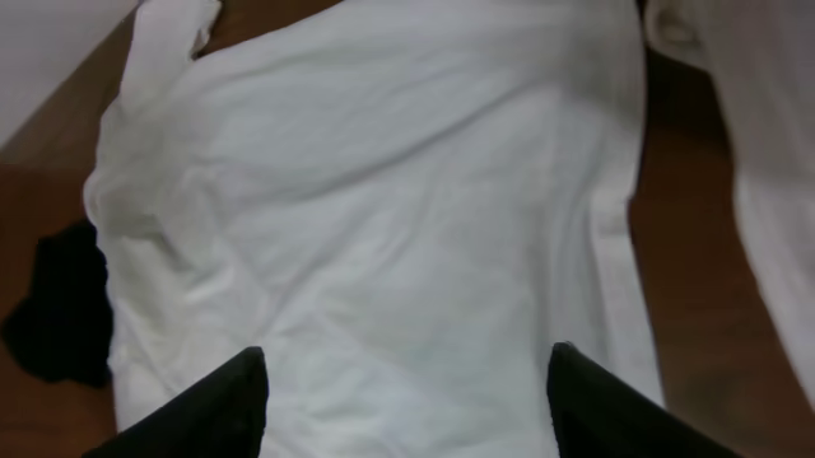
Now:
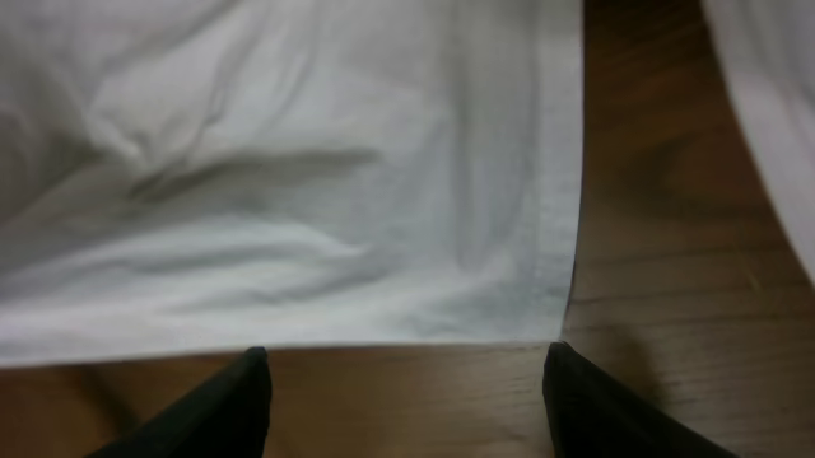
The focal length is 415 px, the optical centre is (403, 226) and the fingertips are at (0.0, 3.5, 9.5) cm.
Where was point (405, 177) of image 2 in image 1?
[488, 346]
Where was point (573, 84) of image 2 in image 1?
[629, 274]
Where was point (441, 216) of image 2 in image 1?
[520, 387]
